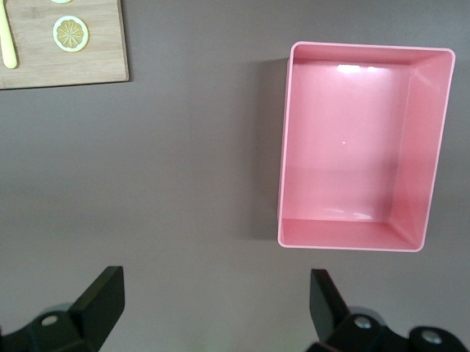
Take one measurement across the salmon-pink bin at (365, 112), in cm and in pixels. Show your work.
Actual span ≈ 25.0 cm
Opposite edges: (283, 142), (439, 152)
Apparent span = √((439 - 283)² + (152 - 142)²) = 156 px
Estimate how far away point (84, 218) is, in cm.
61.9
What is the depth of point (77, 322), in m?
0.111
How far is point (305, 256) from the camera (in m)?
0.630
